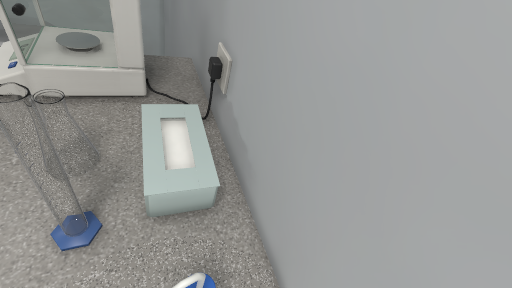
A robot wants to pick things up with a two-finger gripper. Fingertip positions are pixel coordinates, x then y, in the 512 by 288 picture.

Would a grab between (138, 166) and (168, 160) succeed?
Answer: Yes

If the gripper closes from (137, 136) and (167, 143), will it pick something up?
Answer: Yes

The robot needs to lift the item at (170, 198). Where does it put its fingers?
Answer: [[137, 154], [168, 152]]

